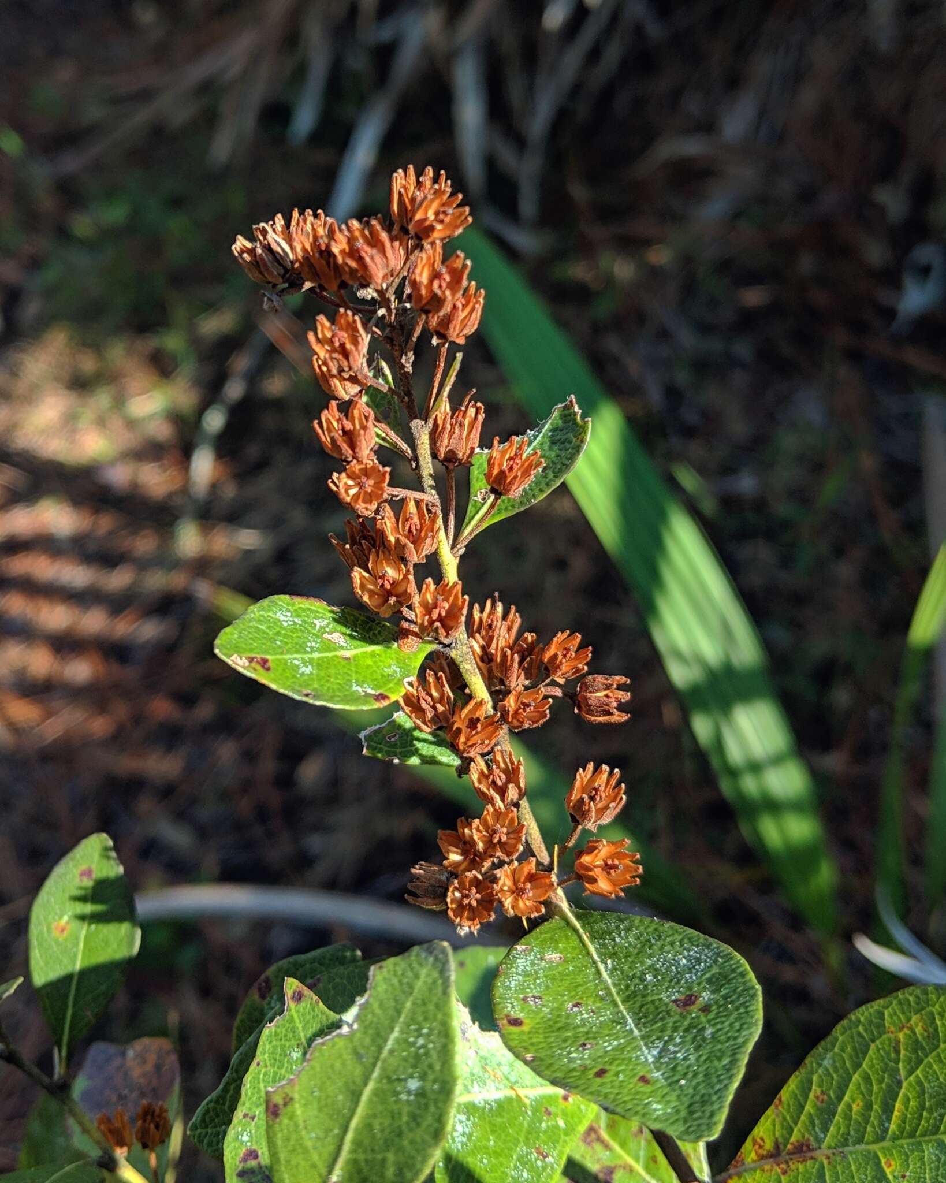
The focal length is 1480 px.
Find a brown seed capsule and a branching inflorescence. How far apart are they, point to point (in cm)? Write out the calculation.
Brown seed capsule: at (339, 354), depth ≈ 12.5 cm
Branching inflorescence: at (422, 528), depth ≈ 12.3 cm
Gap across the image ≈ 1.6 cm
Depth gap = 12.5 - 12.3 = 0.2 cm
Distance = sqrt(gap across the image^2 + depth gap^2) = sqrt(1.6^2 + 0.2^2) = 1.6 cm
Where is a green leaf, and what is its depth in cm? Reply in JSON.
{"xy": [676, 594], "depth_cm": 26.2}
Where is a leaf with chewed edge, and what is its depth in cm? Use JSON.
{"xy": [318, 652], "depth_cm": 12.5}
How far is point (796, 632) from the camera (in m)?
0.328
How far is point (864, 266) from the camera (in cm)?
36.3
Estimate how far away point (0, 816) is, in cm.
36.9
